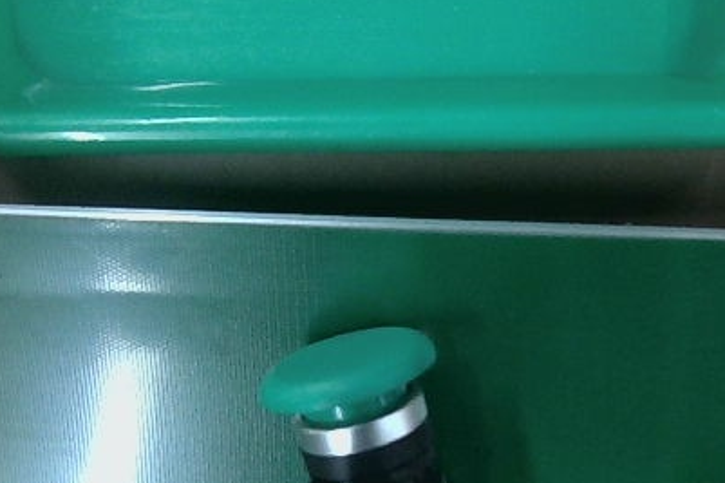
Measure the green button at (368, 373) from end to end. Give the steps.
Physical size ≈ 3.9 cm
Edges: (261, 400), (434, 357)
Apparent size = √((434 − 261)² + (400 − 357)²) = 178 px
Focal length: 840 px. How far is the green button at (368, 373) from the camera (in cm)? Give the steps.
Depth = focal length × physical size / apparent size = 840 × 3.9 / 178 = 18.4 cm
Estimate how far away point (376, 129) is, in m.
0.23
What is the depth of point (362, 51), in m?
0.24
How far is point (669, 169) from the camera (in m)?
0.25
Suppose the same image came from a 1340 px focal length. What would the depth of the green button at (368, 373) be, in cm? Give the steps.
Depth = focal length × physical size / apparent size = 1340 × 3.9 / 178 = 29.4 cm
